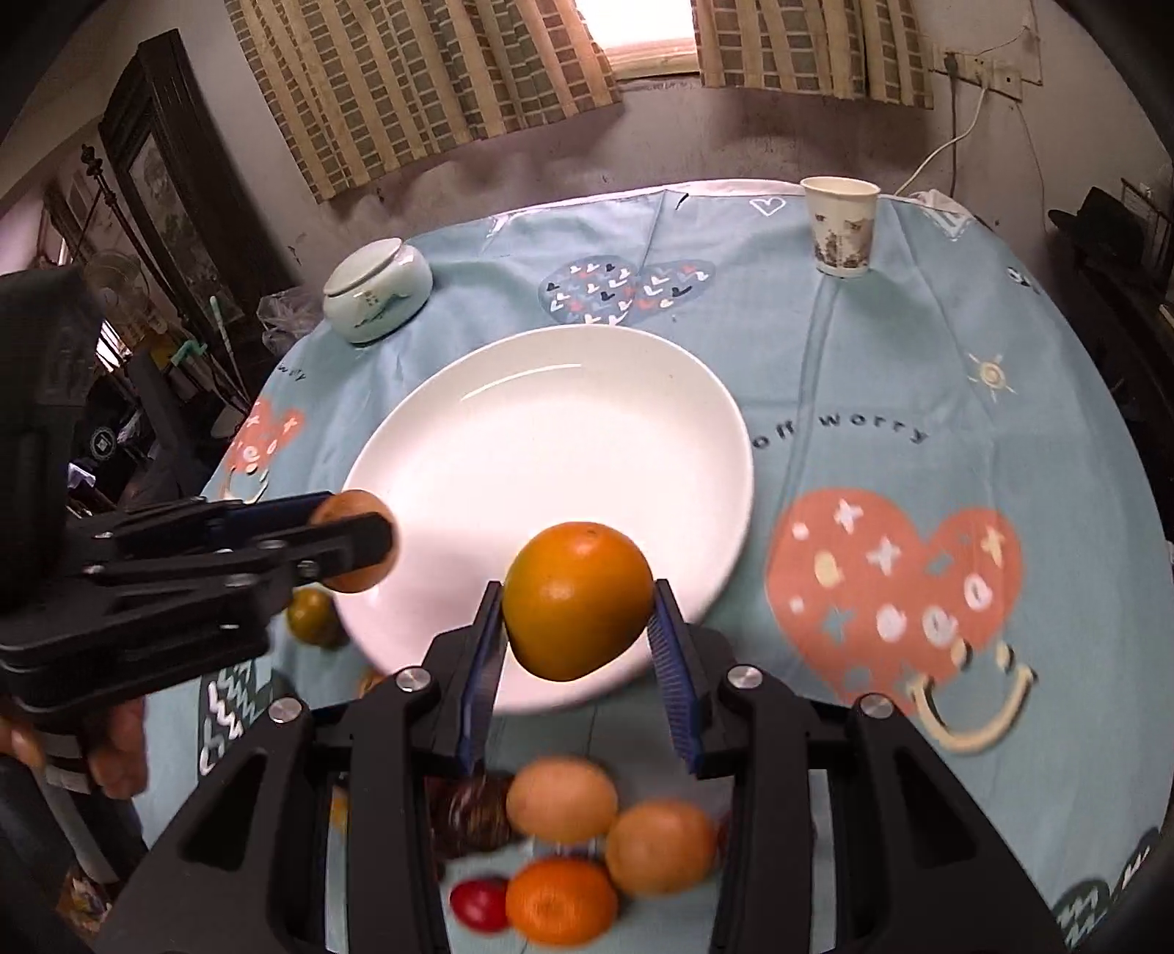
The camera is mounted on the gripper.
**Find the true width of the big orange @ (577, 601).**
~0.04 meters

